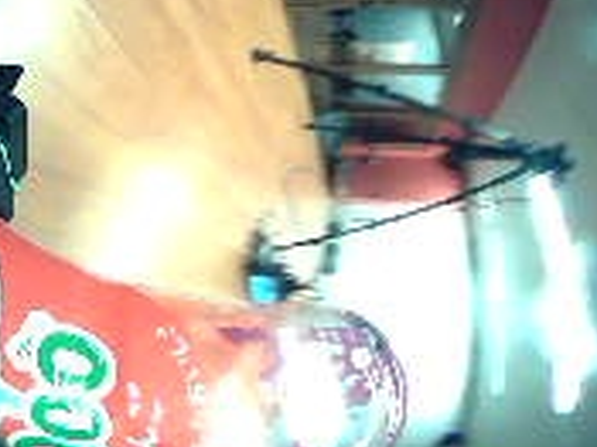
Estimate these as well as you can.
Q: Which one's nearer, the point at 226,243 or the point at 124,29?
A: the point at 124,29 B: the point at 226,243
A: A: the point at 124,29
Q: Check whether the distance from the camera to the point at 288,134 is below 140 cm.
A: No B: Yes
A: B: Yes
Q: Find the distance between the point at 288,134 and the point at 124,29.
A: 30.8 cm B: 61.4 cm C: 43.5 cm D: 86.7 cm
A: B: 61.4 cm
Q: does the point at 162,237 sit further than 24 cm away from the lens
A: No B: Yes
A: B: Yes
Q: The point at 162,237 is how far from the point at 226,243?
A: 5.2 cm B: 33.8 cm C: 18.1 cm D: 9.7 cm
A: C: 18.1 cm
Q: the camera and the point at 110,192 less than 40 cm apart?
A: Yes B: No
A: A: Yes
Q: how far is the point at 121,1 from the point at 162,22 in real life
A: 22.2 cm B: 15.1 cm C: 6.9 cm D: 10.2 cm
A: C: 6.9 cm
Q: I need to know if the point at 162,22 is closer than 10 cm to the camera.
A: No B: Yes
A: A: No
